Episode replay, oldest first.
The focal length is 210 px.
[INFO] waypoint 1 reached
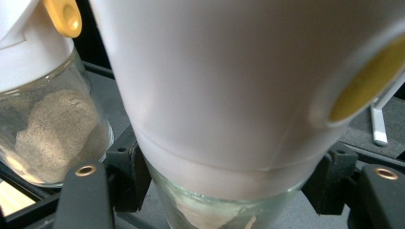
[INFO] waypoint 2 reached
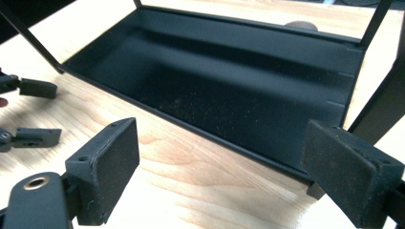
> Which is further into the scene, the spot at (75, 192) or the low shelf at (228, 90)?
The low shelf at (228, 90)
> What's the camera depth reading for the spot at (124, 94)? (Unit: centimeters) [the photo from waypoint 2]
23 centimetres
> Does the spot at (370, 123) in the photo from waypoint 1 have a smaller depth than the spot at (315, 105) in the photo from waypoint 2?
No
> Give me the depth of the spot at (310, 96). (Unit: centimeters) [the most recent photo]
19 centimetres
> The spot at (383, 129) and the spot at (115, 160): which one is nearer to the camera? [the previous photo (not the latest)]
The spot at (115, 160)
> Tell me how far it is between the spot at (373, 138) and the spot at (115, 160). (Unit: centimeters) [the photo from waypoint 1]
181 centimetres
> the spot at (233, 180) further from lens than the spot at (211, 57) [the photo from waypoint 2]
No
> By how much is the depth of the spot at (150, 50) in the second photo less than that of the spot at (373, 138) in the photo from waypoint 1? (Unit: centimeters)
114 centimetres
